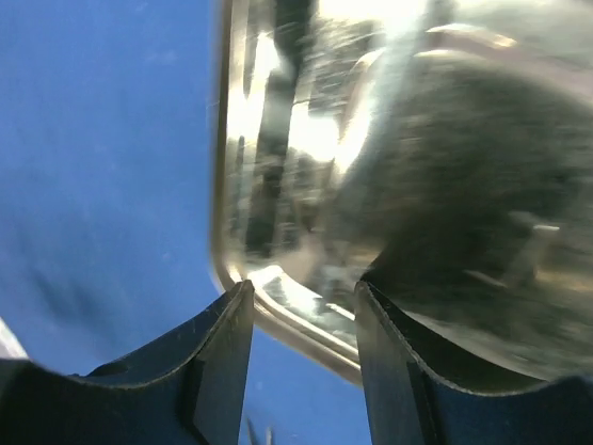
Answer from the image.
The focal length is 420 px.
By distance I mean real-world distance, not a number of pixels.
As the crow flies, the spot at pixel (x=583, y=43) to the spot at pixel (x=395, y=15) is 4.0cm.
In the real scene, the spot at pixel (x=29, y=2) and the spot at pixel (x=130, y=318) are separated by 16.6cm, point to point.
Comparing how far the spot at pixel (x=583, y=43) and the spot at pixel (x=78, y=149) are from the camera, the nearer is the spot at pixel (x=583, y=43).
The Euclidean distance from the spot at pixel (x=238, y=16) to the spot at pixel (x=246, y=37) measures 0.6cm.
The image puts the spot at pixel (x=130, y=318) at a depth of 25.0cm.
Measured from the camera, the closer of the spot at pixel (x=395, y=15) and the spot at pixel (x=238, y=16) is the spot at pixel (x=395, y=15).
